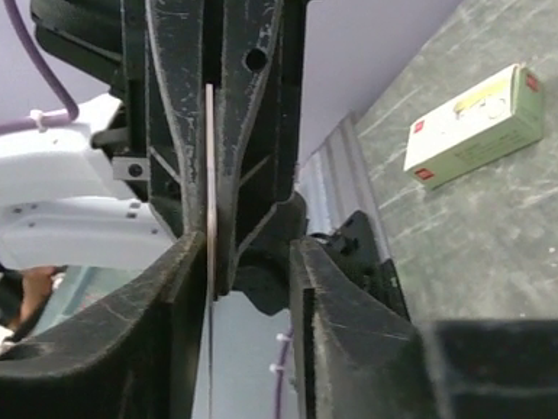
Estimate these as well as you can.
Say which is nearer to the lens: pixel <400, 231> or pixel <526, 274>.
Pixel <526, 274>
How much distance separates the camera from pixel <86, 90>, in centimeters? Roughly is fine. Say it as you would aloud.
Seventy-one centimetres
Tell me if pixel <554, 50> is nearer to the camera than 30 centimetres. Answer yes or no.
No
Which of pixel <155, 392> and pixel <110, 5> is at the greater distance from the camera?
Pixel <110, 5>
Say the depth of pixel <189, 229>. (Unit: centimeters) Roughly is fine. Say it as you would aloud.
Seventeen centimetres
